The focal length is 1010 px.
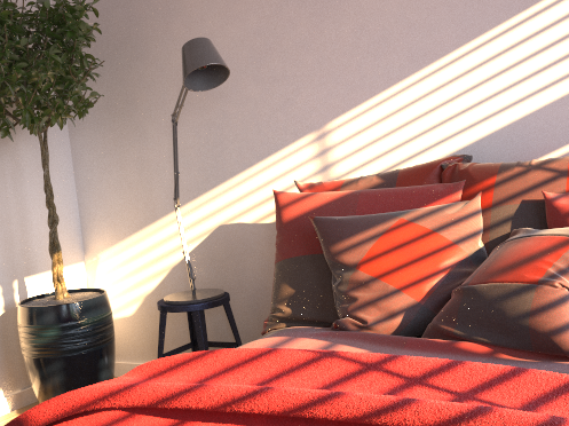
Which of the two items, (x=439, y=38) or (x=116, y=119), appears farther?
(x=116, y=119)

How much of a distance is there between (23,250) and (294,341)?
2165 mm

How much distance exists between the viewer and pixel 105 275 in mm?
5252

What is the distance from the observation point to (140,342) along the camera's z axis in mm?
5194

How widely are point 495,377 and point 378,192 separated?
1497mm

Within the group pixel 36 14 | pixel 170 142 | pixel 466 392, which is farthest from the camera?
pixel 170 142

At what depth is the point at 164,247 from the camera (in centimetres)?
502

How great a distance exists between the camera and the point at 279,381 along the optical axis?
2.64 meters

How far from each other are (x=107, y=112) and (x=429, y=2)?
5.92ft

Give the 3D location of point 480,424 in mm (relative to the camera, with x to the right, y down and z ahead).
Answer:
(391, 423, 2080)

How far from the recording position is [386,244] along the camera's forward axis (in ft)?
11.5

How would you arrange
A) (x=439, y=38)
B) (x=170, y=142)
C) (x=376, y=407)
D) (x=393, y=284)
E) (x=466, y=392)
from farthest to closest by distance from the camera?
(x=170, y=142) → (x=439, y=38) → (x=393, y=284) → (x=466, y=392) → (x=376, y=407)

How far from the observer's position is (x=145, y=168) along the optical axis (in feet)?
16.4

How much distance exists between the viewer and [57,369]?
4480 millimetres

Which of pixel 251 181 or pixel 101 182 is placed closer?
pixel 251 181

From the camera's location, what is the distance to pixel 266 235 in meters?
4.69

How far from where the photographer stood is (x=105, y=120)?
510 centimetres

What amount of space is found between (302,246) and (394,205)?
0.37 metres

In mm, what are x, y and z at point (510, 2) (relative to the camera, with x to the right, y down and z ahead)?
(863, -807, 3948)

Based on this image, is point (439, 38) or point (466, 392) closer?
point (466, 392)

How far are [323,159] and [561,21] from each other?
1165 mm

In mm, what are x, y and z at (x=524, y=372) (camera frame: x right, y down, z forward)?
(555, 370, 2409)

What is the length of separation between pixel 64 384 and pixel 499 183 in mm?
2108
